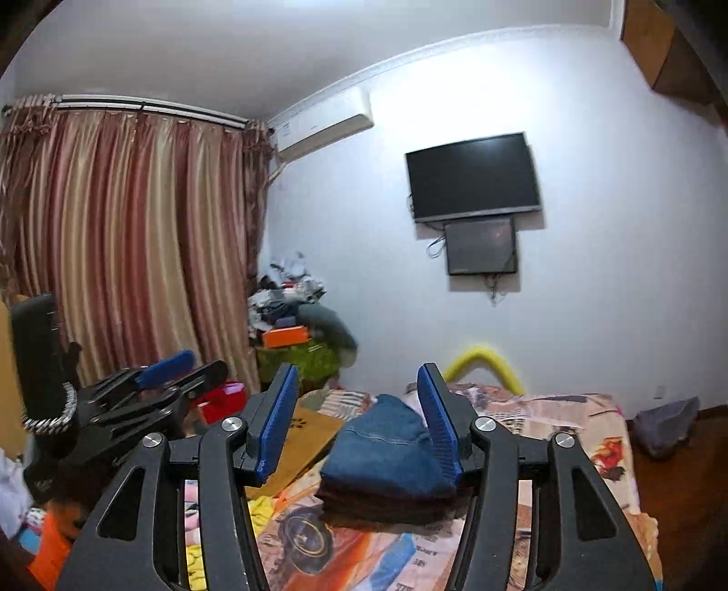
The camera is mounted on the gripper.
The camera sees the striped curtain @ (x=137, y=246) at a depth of 1.32 m.
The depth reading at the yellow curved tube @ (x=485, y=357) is 1.43 m.
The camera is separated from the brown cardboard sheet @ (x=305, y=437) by 0.90 m.
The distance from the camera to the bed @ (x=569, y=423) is 0.57 m.
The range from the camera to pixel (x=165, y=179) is 1.45 m.
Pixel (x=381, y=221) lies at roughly 1.71 m from the camera.
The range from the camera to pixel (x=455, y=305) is 1.53 m.
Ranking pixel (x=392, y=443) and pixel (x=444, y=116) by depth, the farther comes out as pixel (x=444, y=116).
